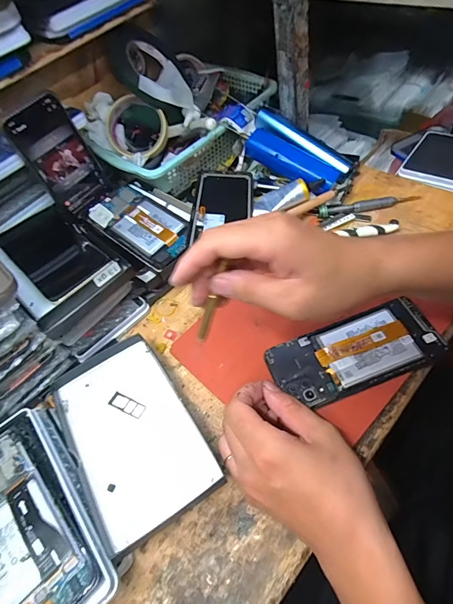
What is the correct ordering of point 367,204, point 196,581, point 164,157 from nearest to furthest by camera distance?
1. point 196,581
2. point 367,204
3. point 164,157

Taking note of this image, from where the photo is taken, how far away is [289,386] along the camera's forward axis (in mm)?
350

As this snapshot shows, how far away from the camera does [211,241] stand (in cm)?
24.9

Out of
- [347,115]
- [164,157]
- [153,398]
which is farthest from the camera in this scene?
[347,115]

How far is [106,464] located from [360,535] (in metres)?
0.211

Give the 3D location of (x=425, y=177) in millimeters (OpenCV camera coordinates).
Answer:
(260, -163, 489)

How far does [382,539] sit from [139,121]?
596 millimetres

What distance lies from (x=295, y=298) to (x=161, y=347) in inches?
8.24

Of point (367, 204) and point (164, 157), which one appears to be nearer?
point (367, 204)

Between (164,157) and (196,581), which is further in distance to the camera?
(164,157)

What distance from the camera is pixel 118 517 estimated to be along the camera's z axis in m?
0.296

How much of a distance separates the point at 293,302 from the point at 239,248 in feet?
0.168

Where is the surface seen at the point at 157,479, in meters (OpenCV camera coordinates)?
(-0.058, 0.150, 0.315)

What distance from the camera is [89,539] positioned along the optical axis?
0.280 meters

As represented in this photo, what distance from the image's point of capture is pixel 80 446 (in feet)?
1.114

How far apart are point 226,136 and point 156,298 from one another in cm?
26.8

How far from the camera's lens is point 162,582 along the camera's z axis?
0.956 feet

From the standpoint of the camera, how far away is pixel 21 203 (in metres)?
0.472

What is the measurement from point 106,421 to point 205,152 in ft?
1.275

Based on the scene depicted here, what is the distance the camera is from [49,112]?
0.427 meters

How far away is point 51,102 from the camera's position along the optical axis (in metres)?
0.426

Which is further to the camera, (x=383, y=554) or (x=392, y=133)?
(x=392, y=133)

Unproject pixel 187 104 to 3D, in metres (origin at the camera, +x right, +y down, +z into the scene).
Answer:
(-0.057, -0.291, 0.549)
